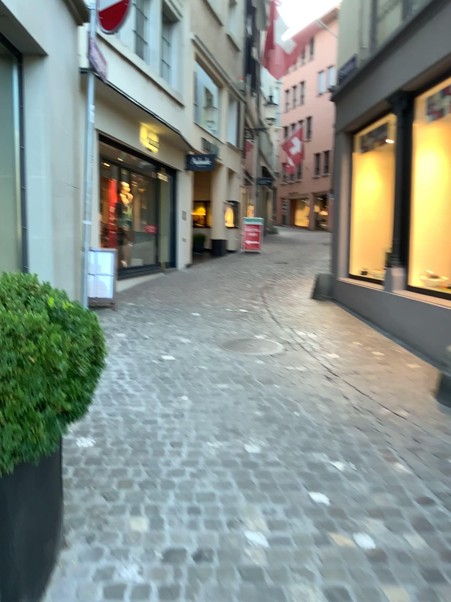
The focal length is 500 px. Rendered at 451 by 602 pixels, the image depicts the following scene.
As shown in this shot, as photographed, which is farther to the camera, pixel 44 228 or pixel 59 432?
pixel 44 228

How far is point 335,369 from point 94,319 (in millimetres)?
3402

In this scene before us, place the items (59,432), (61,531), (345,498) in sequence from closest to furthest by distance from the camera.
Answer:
(59,432)
(61,531)
(345,498)

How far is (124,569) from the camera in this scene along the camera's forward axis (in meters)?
1.91

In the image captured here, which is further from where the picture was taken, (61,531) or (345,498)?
(345,498)

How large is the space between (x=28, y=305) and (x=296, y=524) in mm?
1530

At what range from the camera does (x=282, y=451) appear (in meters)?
2.96

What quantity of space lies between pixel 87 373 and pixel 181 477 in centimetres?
126

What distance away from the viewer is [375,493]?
2.54 meters

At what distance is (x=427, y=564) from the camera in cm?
201

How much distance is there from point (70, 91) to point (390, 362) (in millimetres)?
3770

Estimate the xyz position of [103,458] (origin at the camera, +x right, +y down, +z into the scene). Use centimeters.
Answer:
(-68, 92, 279)

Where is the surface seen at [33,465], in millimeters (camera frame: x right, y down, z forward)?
(-613, 547, 1595)

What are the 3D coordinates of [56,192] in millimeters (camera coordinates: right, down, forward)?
(-1323, -798, 3926)

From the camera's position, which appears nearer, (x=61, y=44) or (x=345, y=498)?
(x=345, y=498)

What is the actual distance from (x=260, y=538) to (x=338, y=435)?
1249mm

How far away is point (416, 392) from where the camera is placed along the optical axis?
13.4 ft

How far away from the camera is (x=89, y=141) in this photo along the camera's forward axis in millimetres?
4266

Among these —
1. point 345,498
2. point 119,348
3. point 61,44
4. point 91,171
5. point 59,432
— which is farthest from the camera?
point 119,348

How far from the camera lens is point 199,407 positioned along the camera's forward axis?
360cm

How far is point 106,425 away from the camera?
320cm

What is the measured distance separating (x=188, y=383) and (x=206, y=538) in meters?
2.02

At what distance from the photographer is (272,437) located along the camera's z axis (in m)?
3.14
